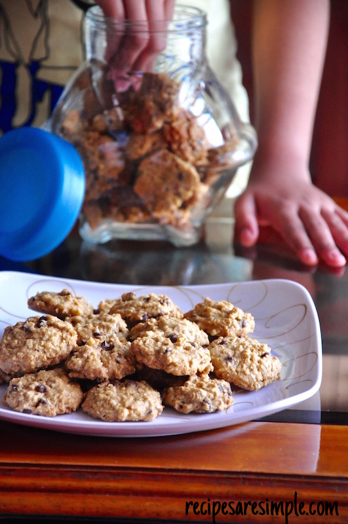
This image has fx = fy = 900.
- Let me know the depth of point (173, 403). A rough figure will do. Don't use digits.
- Twenty-two inches.
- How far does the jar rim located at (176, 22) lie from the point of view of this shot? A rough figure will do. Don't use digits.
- Thirty inches.
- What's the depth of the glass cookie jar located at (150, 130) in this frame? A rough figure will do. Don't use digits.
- Thirty inches.
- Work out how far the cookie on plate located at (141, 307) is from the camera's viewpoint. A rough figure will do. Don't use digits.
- Twenty-five inches.
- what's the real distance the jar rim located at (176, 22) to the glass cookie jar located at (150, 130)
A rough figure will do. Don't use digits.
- Four inches.
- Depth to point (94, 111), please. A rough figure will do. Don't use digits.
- Thirty-one inches.
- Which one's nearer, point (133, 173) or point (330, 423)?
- Point (330, 423).
